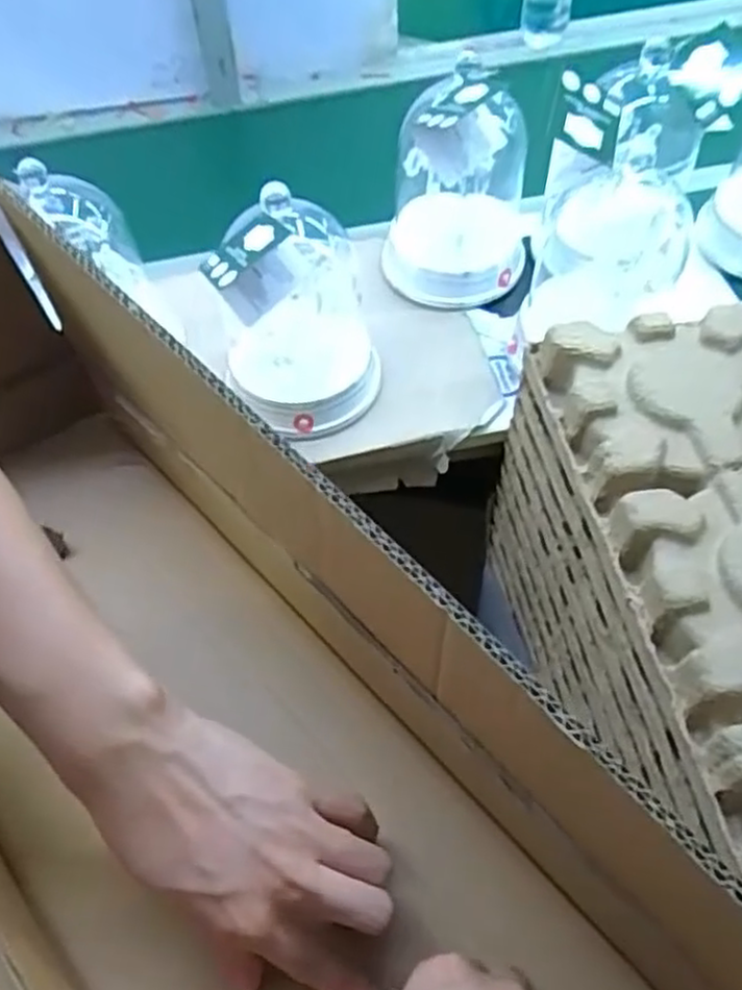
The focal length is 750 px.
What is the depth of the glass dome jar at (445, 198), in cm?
74.9
